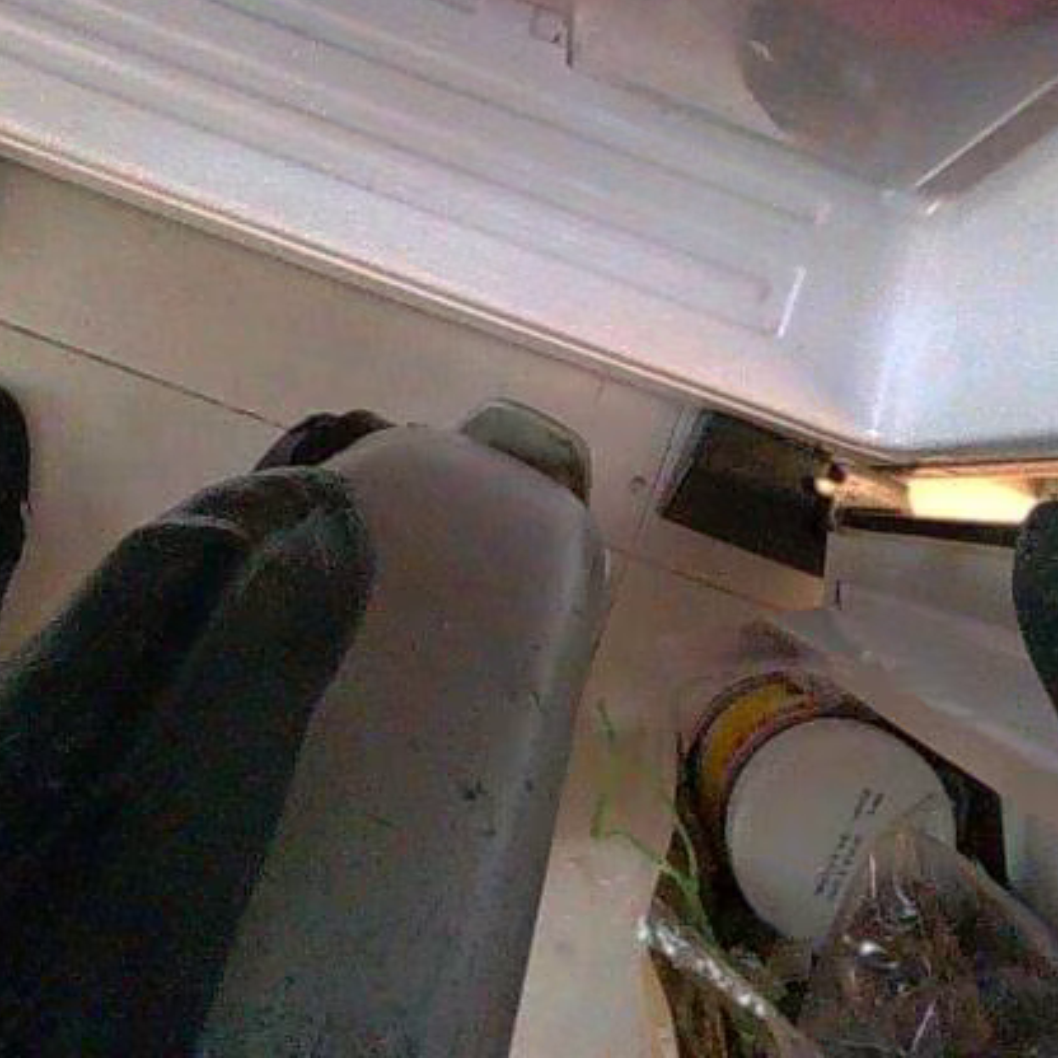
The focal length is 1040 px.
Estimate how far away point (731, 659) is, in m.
0.608
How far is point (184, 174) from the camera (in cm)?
46.9
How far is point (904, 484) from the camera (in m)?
0.472
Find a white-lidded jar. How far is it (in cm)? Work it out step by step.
Pixel: (817, 804)
Endpoints: (771, 737), (860, 864)
Span in the image = √((860 − 771)² + (864 − 737)²) = 155 px
Physical span ≈ 7.3 cm
Depth = focal length × physical span ÷ span in the image = 1040 × 7.3 ÷ 155 = 49.0 cm
